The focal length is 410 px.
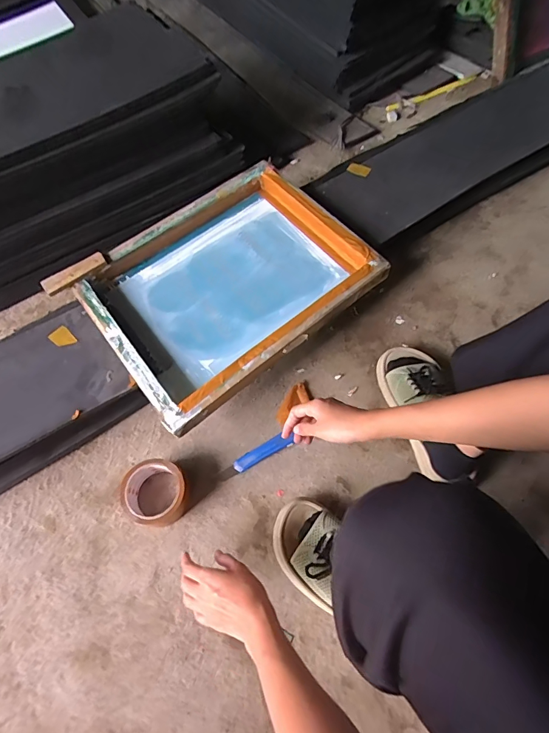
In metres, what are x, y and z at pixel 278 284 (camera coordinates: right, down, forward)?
(0.007, -0.144, 0.718)

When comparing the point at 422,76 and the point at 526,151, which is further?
the point at 422,76

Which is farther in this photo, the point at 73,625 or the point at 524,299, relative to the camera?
the point at 524,299

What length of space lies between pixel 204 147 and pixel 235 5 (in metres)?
0.728

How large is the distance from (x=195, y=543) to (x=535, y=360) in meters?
0.508

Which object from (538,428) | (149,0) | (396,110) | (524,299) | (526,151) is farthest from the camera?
(149,0)

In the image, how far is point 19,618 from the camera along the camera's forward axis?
573 millimetres

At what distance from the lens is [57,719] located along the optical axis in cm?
52.2

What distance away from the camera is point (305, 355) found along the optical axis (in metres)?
0.736

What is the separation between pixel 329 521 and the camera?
0.560m

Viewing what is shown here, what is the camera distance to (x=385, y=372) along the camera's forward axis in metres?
0.682

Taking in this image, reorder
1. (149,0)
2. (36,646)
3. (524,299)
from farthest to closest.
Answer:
(149,0) > (524,299) > (36,646)

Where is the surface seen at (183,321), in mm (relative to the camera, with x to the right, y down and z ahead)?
(-156, -78, 697)

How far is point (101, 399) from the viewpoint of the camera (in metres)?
0.644

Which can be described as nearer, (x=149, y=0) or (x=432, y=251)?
(x=432, y=251)

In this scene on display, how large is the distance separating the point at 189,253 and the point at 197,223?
6.4 cm

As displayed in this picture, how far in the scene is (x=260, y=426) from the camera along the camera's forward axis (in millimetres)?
683

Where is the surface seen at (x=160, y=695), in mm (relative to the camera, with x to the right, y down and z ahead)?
(-149, 427, 529)

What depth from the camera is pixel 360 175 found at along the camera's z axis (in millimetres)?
832

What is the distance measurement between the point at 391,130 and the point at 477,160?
0.233 m

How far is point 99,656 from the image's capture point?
55.0 cm

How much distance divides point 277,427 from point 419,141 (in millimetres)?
727

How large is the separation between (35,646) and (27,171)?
2.423ft
